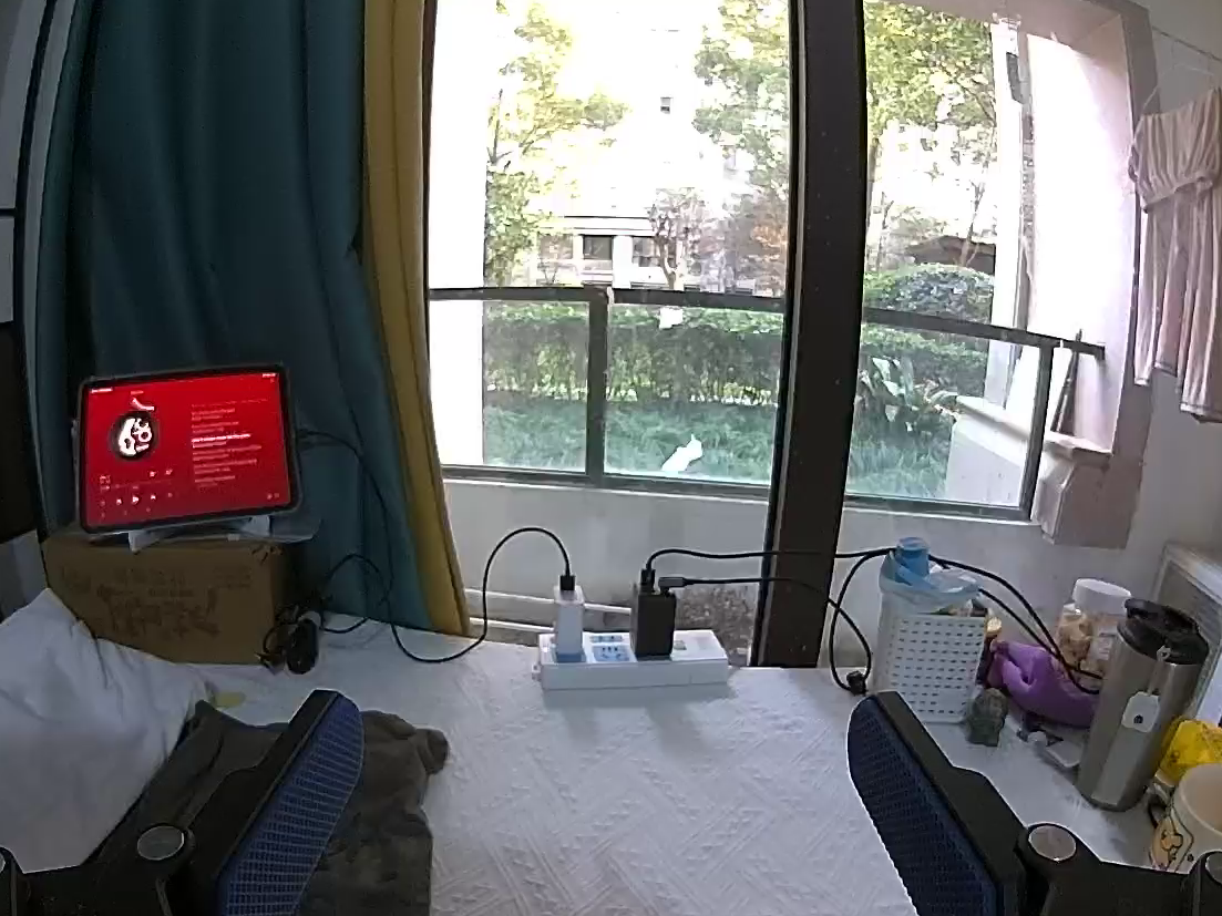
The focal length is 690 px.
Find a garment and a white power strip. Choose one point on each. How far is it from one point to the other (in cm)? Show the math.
Garment: at (1180, 309), depth ~ 120.7 cm
White power strip: at (608, 665), depth ~ 65.2 cm
Offset across the image ~ 157.9 cm
Depth offset = 120.7 - 65.2 = 55.5 cm
Total distance = sqrt(offset across the image**2 + depth offset**2) = sqrt(157.9**2 + 55.5**2) = 167.4 cm
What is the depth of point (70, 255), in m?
0.564
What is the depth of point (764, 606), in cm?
75.4
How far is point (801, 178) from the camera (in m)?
0.603
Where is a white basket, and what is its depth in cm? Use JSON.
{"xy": [928, 659], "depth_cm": 56.4}
